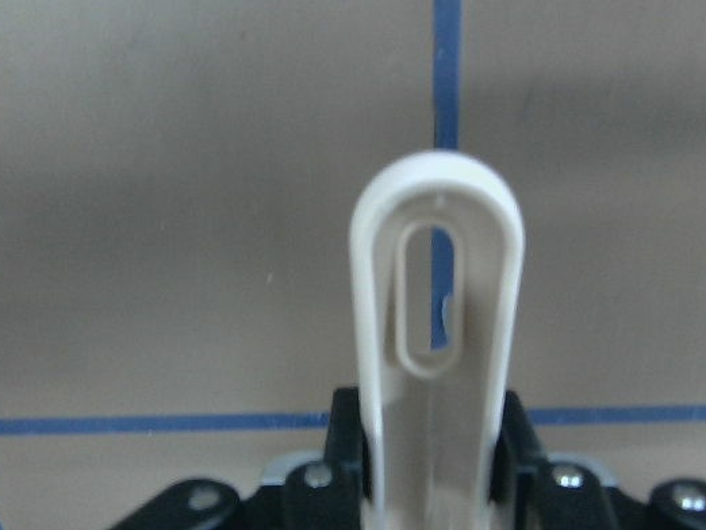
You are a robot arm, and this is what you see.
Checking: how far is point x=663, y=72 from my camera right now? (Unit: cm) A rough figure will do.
About 24 centimeters from the camera.
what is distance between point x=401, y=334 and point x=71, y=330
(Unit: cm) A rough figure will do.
Close to 22 centimeters.
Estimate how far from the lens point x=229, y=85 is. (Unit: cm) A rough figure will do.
Approximately 25 centimeters.
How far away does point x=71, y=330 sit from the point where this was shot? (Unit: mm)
About 299 millimeters.
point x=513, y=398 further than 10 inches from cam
no
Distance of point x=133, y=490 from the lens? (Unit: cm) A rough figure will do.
The camera is 33 centimeters from point x=133, y=490.
